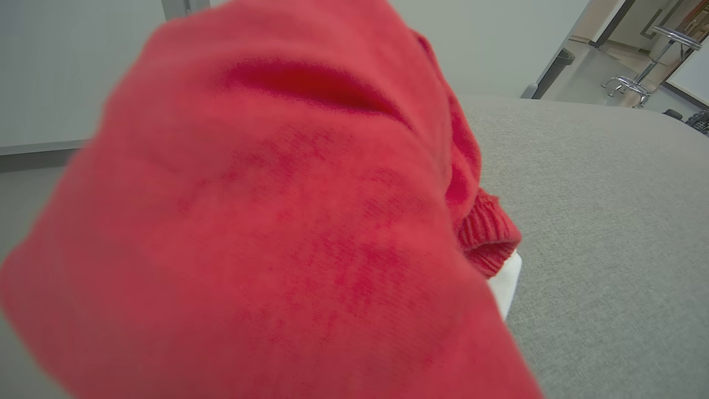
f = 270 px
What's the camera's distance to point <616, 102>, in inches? Approx. 68.6 inches.
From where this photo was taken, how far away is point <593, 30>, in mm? Approx. 2648 millimeters.
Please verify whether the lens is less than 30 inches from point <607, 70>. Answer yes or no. No.
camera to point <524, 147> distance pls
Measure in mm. Approx. 288 millimeters.
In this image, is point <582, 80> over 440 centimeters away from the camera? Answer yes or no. No.
